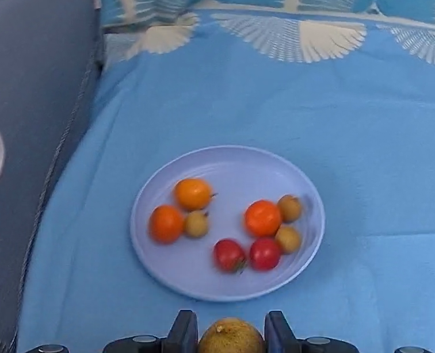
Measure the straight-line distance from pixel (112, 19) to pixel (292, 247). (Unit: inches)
about 19.4 inches
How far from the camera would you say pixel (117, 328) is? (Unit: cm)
about 35.1 centimeters
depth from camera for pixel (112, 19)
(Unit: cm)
about 66.7 centimeters
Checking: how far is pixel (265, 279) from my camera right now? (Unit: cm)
about 38.2 centimeters
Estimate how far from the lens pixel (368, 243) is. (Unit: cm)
about 40.9 centimeters
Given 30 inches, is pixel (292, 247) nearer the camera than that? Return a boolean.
true
